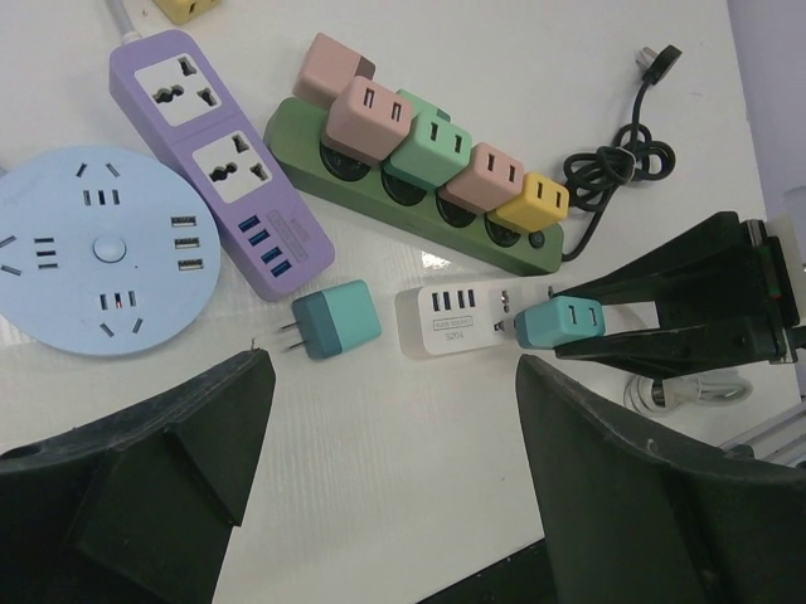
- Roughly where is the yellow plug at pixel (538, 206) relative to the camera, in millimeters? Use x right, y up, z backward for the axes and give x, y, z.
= (89, 69, -339)
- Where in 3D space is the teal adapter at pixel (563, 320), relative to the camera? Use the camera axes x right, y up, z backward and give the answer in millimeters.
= (98, -8, -310)
